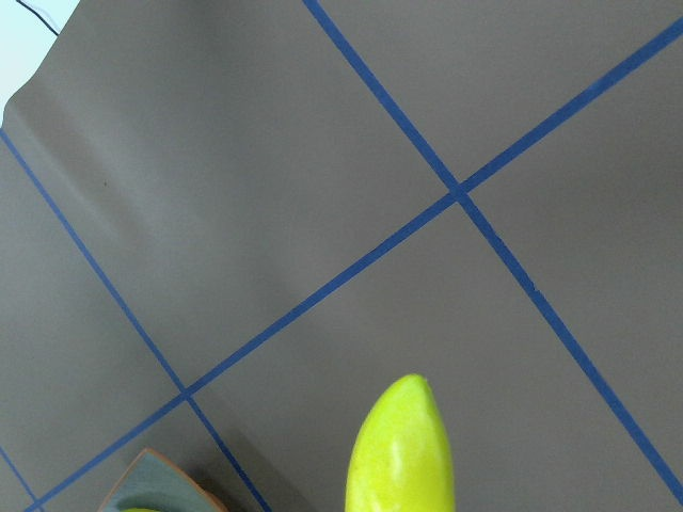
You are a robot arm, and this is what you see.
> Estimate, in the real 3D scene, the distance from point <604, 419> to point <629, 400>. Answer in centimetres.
2.7 cm.
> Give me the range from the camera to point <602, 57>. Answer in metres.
0.360 m.
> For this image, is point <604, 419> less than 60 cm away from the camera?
Yes.
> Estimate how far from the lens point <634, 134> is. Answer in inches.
14.3 in.
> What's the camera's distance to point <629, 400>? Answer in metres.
0.406 m.
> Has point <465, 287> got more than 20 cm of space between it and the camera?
Yes.
